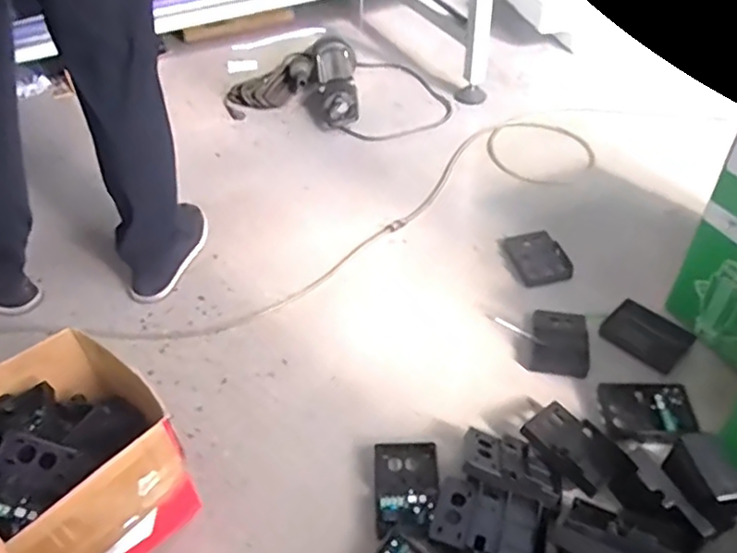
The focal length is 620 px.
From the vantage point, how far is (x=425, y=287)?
1105 mm

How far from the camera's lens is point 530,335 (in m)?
1.01

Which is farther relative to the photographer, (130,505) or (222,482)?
(222,482)

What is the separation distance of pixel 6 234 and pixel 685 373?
1095 millimetres

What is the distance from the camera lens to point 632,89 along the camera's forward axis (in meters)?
1.62

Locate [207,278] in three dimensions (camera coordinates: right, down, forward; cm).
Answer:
(-28.9, 0.4, 112.1)

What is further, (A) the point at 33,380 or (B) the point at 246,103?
(B) the point at 246,103

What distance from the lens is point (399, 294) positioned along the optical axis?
42.95 inches

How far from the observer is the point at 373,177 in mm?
1290

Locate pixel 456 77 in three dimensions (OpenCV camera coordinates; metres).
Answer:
(0.216, -0.491, 1.535)

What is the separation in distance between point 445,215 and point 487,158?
195 mm

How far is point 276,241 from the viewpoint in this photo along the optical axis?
1176 mm

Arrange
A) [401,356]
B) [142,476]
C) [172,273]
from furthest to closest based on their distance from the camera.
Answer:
[172,273], [401,356], [142,476]

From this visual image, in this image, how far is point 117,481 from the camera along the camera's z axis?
68.1 cm

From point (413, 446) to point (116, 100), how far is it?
62.0 centimetres

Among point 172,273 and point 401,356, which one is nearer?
point 401,356

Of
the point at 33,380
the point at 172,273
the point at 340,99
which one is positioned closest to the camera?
the point at 33,380

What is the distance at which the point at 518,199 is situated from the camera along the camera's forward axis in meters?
1.25

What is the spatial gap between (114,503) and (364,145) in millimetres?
923

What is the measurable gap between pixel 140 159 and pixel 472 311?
58.5 cm

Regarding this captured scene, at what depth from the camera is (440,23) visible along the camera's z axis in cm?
170.0

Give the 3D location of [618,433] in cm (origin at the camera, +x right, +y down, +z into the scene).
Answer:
(35.2, 22.1, 88.0)

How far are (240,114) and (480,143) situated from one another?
0.57 m
